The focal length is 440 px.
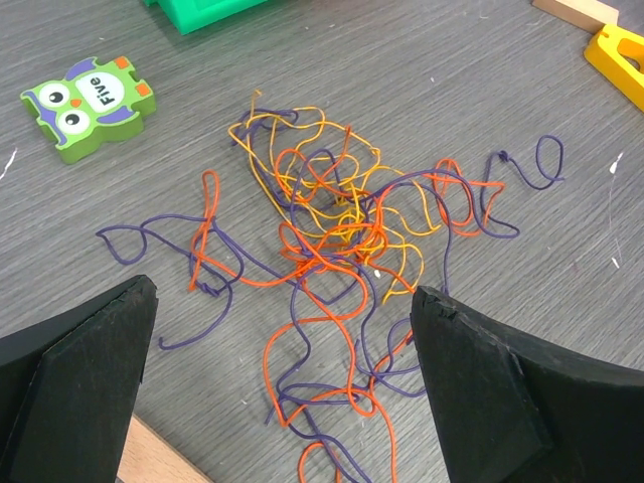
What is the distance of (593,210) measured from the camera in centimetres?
34.6

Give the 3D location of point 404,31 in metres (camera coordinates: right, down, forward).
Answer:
(0.068, -0.174, 0.366)

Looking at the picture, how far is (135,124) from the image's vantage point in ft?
0.880

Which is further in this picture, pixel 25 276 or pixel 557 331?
pixel 557 331

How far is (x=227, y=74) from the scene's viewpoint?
31.2cm

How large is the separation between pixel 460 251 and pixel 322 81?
6.33 inches

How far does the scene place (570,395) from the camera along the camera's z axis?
0.225ft

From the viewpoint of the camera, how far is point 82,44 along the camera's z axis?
29.2 cm

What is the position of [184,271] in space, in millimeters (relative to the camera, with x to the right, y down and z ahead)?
(-83, 18, 257)

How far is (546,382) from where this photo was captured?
74mm

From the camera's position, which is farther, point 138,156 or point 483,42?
point 483,42

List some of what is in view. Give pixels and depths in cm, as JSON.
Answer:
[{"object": "owl block", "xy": [89, 106], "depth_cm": 25.9}]

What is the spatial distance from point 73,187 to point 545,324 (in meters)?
0.320

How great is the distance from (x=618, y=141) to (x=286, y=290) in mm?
312

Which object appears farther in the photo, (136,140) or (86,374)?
(136,140)

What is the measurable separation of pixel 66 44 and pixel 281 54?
0.499 feet

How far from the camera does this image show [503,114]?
0.359 meters

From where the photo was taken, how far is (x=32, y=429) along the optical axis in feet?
0.243
